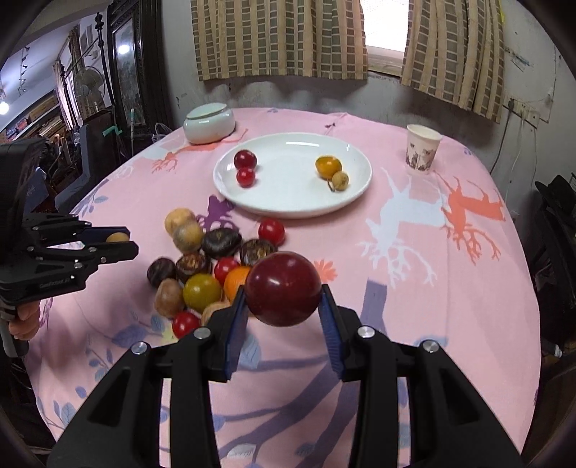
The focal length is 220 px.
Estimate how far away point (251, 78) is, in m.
0.981
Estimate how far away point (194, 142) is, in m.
0.499
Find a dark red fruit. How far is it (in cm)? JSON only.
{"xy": [283, 288], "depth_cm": 9.5}
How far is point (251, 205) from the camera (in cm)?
26.8
